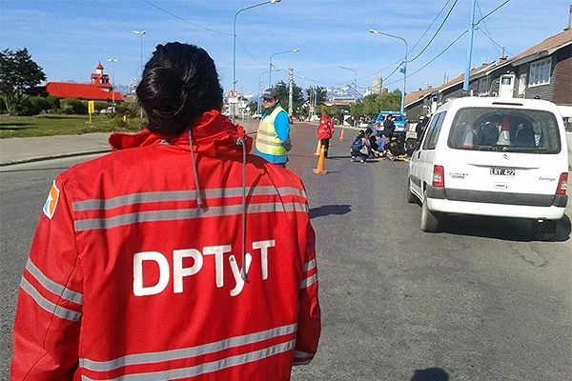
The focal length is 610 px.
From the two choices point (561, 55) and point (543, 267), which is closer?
point (543, 267)

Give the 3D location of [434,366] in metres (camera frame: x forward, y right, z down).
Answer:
(4.28, 1.05, 1.24)

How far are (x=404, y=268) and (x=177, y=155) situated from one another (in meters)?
5.53

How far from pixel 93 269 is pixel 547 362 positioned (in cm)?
392

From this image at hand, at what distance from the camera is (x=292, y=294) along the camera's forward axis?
1794mm

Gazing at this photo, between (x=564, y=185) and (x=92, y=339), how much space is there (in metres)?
7.73

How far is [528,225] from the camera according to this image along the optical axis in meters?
9.79

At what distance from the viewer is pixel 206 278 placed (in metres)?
1.65

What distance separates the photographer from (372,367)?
4.20 metres

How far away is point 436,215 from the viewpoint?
8.63 metres

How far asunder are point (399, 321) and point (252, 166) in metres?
3.70

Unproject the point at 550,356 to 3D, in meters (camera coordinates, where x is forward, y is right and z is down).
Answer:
(4.54, 1.98, 1.25)

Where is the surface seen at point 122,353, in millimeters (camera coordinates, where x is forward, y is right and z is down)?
(1607, -433, 433)

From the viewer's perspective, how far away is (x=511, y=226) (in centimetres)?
970

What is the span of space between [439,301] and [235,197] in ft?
14.5

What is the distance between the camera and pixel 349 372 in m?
4.09

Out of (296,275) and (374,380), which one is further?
(374,380)

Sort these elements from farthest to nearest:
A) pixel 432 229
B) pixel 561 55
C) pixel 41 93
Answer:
1. pixel 41 93
2. pixel 561 55
3. pixel 432 229

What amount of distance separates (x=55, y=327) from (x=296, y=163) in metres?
18.6

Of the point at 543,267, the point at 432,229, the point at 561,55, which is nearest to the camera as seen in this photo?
the point at 543,267

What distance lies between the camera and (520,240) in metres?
8.62

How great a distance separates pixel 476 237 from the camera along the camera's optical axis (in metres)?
8.62
